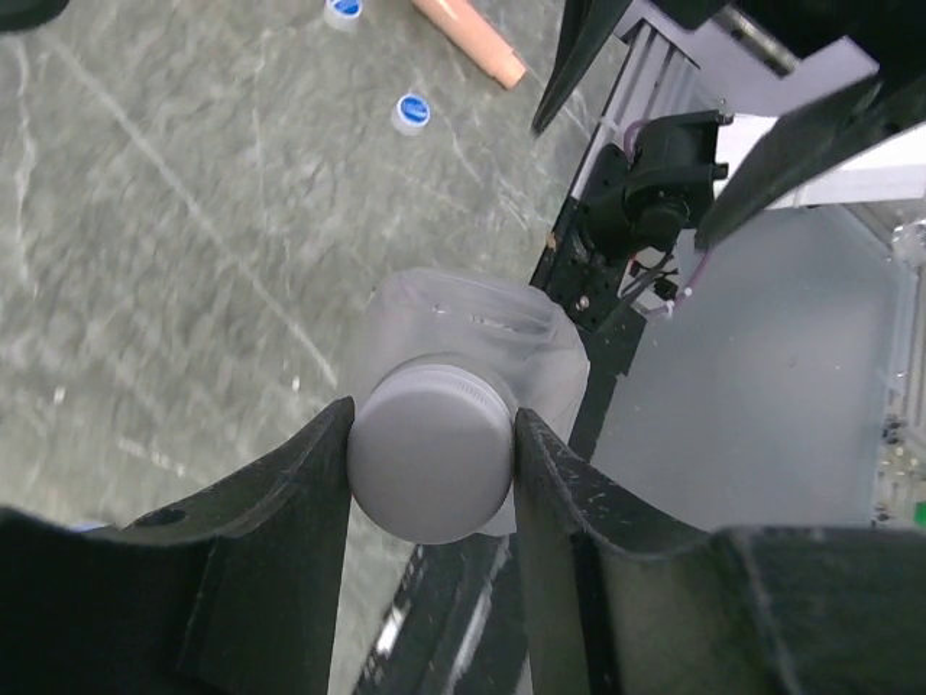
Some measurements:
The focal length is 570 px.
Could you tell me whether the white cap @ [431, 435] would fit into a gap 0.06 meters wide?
yes
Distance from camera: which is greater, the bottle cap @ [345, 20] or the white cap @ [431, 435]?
the bottle cap
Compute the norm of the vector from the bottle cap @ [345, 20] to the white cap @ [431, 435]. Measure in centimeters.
46.3 centimeters
